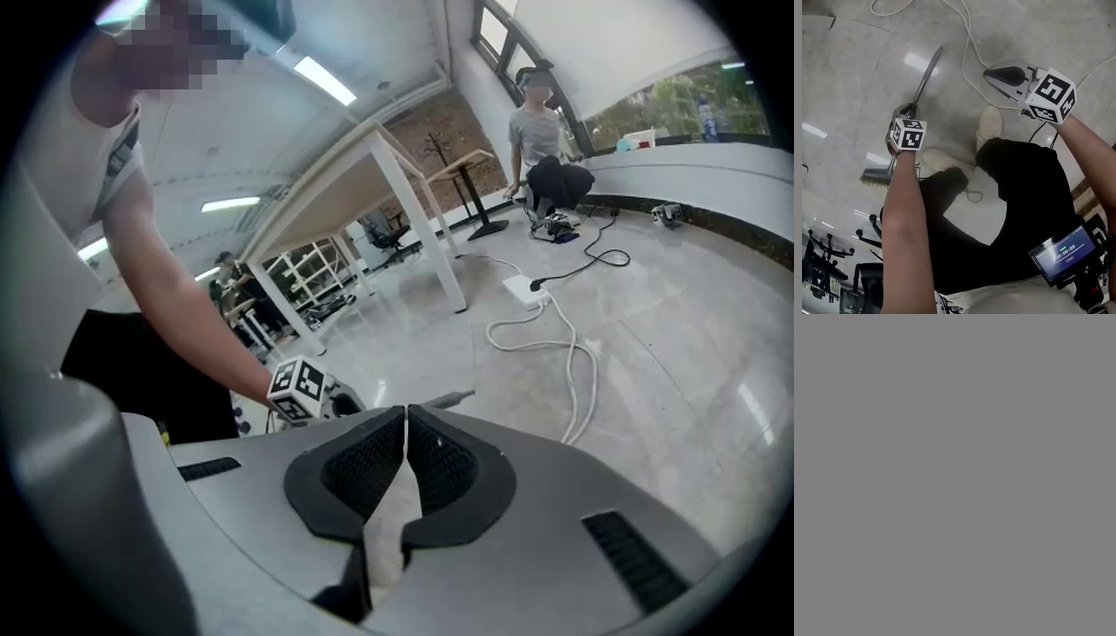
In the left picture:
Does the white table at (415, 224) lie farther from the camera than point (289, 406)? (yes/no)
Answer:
Yes
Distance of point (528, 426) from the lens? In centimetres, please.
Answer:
28.4 cm
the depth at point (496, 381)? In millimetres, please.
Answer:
404 mm
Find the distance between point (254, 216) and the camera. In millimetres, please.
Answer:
3124 mm
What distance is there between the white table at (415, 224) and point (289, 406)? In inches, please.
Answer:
23.3 in
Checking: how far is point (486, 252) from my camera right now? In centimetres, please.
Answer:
120.1 cm
